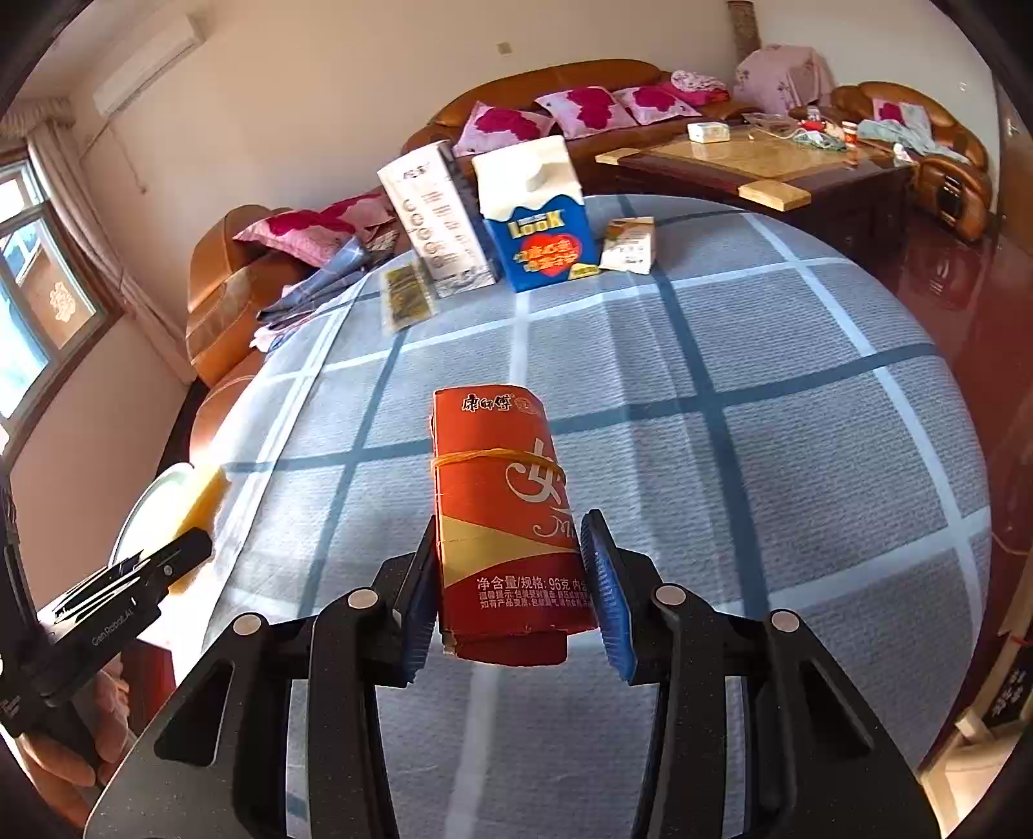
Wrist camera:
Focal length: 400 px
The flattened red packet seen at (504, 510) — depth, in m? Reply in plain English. The camera is separated from the flattened red packet seen at (504, 510) by 0.105 m.
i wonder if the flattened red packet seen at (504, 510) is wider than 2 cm yes
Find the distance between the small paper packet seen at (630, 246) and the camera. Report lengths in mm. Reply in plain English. In camera coordinates, the small paper packet seen at (630, 246) has a depth of 270 mm.
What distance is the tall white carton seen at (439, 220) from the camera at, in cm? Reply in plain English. The z-distance from the camera to the tall white carton seen at (439, 220) is 28.6 cm.
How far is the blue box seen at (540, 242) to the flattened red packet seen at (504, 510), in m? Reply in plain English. The real-world distance between the blue box seen at (540, 242) and the flattened red packet seen at (504, 510) is approximately 0.233 m.
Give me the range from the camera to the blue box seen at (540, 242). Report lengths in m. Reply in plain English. The camera is separated from the blue box seen at (540, 242) by 0.275 m.
